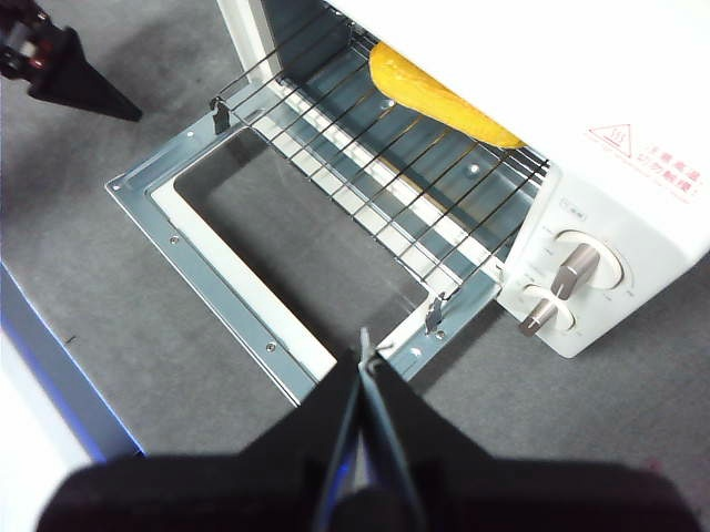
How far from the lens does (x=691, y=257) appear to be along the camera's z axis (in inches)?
7.77

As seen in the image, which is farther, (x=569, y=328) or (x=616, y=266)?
(x=569, y=328)

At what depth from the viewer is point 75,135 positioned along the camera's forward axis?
0.49 m

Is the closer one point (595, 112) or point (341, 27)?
point (595, 112)

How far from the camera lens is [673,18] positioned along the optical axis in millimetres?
240

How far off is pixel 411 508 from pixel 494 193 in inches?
14.76

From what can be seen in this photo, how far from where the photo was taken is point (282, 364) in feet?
1.16

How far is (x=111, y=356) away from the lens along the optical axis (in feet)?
1.33

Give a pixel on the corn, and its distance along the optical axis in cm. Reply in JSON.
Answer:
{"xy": [439, 96], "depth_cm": 34.6}

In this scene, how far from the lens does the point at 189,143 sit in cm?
43.3

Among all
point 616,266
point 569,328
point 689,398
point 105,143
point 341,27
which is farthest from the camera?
point 105,143

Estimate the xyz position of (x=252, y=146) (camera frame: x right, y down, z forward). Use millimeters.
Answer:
(-106, -113, 479)

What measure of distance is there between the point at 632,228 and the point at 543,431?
20.5cm

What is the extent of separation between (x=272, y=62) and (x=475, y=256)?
0.24m

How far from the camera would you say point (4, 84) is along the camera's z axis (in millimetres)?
528

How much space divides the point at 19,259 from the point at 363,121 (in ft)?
1.08

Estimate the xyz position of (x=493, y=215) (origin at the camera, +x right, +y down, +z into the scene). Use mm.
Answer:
(106, -40, 412)

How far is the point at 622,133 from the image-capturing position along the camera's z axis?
0.710 feet
